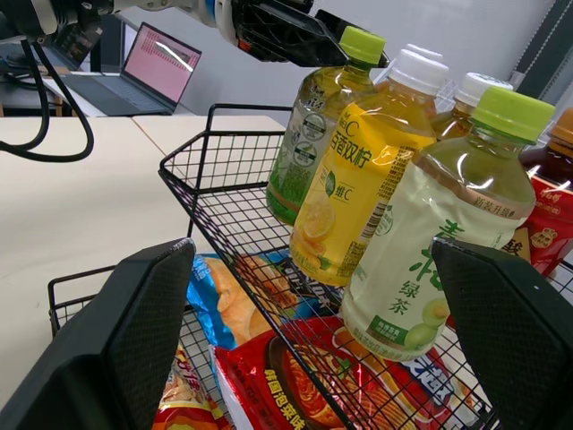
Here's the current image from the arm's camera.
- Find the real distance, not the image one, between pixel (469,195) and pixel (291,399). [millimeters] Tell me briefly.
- roughly 184 millimeters
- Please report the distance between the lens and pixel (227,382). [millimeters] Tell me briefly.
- 257 millimeters from the camera.
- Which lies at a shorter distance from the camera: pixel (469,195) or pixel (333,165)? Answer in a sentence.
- Pixel (469,195) is the nearer one.
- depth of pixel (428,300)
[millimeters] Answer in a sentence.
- Pixel (428,300) sits about 194 millimeters away.
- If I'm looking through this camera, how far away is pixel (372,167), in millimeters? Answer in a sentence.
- It's about 201 millimeters away.
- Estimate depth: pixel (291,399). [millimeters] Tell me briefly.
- About 248 millimeters from the camera.
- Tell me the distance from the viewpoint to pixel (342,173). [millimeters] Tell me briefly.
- 215 millimeters, roughly.
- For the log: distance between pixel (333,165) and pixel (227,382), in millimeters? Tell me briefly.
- 175 millimeters
